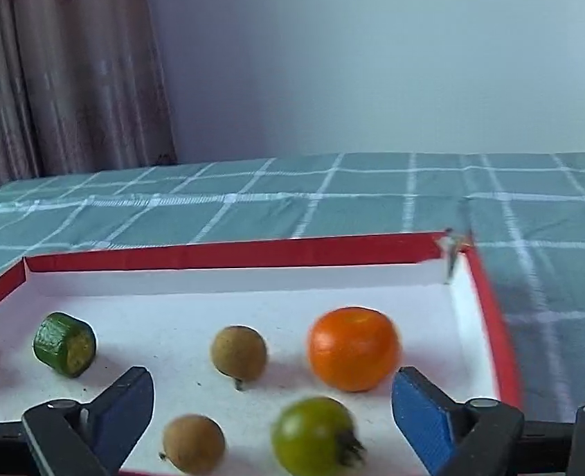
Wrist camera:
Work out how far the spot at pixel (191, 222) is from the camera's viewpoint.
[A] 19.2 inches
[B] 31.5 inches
[A] 19.2 inches
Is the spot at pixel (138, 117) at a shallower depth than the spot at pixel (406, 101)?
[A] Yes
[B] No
[B] No
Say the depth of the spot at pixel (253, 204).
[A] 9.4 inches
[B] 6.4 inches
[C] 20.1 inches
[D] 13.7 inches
[C] 20.1 inches
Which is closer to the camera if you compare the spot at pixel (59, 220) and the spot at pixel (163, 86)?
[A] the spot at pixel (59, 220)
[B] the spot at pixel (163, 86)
[A] the spot at pixel (59, 220)
